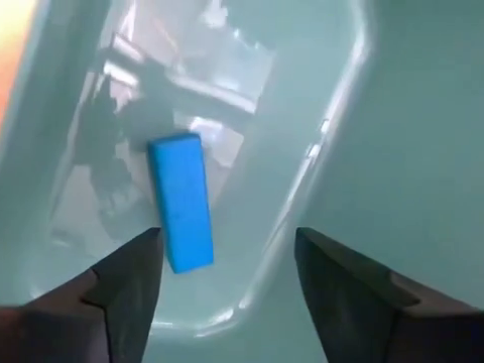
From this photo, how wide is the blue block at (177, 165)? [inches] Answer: 1.0 inches
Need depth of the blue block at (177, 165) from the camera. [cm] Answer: 16.0 centimeters
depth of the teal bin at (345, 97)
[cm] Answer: 20.4 centimeters
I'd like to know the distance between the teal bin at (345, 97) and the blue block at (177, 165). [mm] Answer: 120 millimeters
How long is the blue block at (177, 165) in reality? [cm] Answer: 7.3 centimeters
